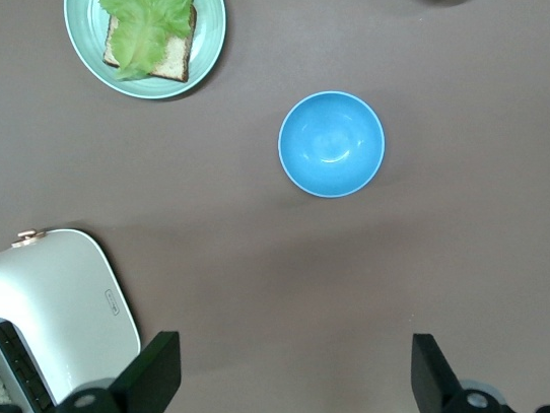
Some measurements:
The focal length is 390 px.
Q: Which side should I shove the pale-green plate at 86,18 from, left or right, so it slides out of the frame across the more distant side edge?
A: left
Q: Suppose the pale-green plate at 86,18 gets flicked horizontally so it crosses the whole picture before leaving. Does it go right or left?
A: right
